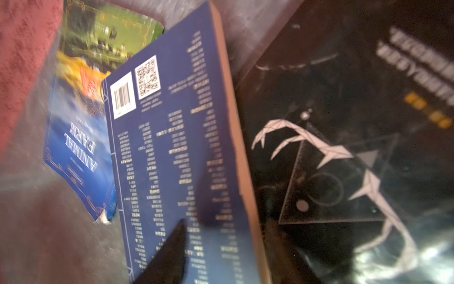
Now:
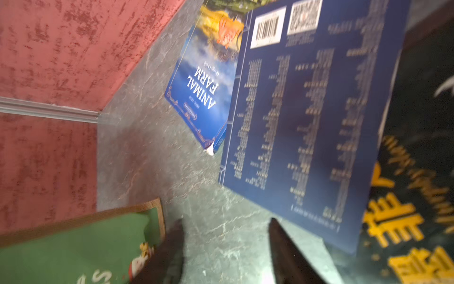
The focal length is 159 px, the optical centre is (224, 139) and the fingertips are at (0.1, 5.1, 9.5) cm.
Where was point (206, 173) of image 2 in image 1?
[110, 242]
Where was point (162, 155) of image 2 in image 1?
[65, 227]
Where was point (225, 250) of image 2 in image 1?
out of view
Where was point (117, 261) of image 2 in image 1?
out of view
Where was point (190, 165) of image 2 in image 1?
[94, 234]
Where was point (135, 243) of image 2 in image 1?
out of view
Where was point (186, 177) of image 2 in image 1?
[93, 249]
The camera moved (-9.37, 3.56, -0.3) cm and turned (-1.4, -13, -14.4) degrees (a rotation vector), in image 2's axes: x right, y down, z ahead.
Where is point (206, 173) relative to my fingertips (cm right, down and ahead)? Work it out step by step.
Same point in image 1: (110, 242)
Lens distortion: small
Without the rotation = (110, 242) rotated by (1.4, 13, 14.4) degrees = (141, 201)
Parallax in x = 141 - 206 = -65 px
Pixels from centre = 141 - 224 = -83 px
Depth = (focal length * move right - pixels from centre * move ahead) / parallax = (159 * (-9.37) - (-83) * (-0.3)) / (-65) = (-1489.83 - 24.9) / (-65) = -1514.73 / (-65) = 23.3 cm
Right of the camera: about -2.6 cm
Down from the camera: about 4.6 cm
From the fingertips = (right, down, depth) - fingertips = (-2.6, 4.6, 23.3) - (0.1, 5.1, 9.5) = (-2.7, -0.5, 13.8) cm
Would closing now pinch that exact spot? no
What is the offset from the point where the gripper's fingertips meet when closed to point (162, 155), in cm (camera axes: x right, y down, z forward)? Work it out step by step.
Same point in image 1: (65, 227)
Lens distortion: small
Without the rotation = (65, 227) rotated by (1.4, 13, 14.4) degrees = (113, 177)
Parallax in x = 113 - 162 = -49 px
Pixels from centre = 113 - 224 = -111 px
Depth = (focal length * move right - pixels from centre * move ahead) / parallax = (159 * (-9.37) - (-111) * (-0.3)) / (-49) = (-1489.83 - 33.3) / (-49) = -1523.13 / (-49) = 31.1 cm
Right of the camera: about -12.0 cm
Down from the camera: about 2.9 cm
From the fingertips = (right, down, depth) - fingertips = (-12.0, 2.9, 31.1) - (0.1, 5.1, 9.5) = (-12.1, -2.2, 21.6) cm
Would closing now pinch that exact spot? no
